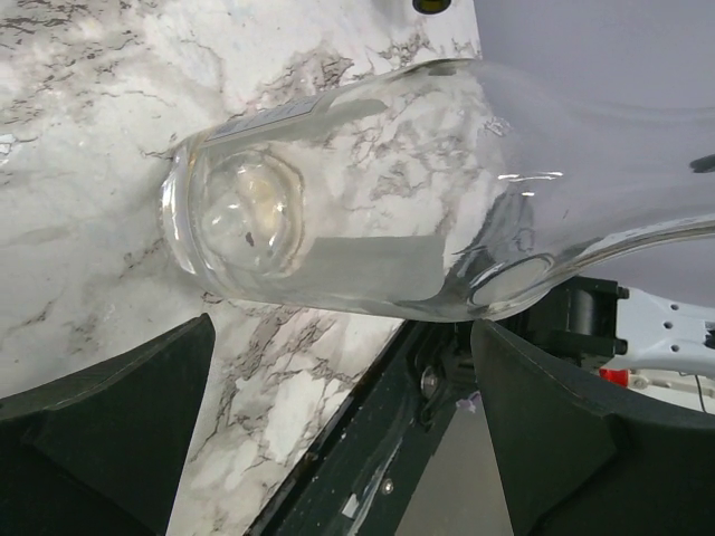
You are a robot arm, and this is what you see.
(1) If the bottle at (x=438, y=190) were exchanged with the white label at (x=298, y=106), would the bottle at (x=438, y=190) have to travel leftward in the camera's view?
A. yes
B. no
Solution: A.
(2) If the wrist camera were aimed at the bottle at (x=438, y=190), which way should it pan to aim at the white label at (x=298, y=106), right or left?
A. right
B. left
Solution: B.
(3) With y growing downward, would a filter keeping objects whose y is smaller than the y of the bottle at (x=438, y=190) keep the white label at (x=298, y=106)?
A. yes
B. no
Solution: A.
